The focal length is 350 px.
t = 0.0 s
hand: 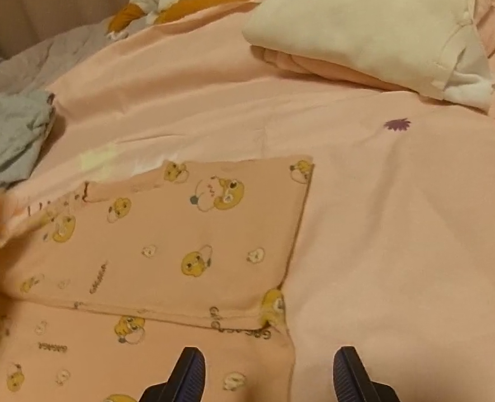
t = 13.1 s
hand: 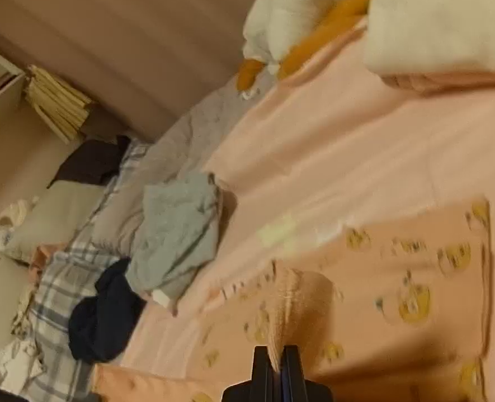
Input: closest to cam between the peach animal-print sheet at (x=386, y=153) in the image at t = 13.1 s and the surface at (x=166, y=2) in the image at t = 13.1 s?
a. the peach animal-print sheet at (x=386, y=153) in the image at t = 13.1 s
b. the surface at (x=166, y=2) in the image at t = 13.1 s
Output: a
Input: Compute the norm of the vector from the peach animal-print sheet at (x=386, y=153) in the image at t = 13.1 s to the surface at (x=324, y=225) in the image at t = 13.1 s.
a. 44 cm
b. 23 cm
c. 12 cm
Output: c
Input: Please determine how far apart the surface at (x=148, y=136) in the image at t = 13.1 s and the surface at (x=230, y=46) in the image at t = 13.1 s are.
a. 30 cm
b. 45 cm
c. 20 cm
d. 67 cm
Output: d
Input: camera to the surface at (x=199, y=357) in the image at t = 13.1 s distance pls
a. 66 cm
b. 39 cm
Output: b
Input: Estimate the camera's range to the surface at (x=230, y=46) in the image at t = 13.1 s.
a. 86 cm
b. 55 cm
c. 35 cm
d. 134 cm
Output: d
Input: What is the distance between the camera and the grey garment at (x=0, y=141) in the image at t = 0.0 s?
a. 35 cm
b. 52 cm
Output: b
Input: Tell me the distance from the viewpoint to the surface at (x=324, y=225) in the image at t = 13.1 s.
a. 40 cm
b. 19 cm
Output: a
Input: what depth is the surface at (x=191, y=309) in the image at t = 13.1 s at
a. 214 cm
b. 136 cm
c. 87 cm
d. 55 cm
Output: d
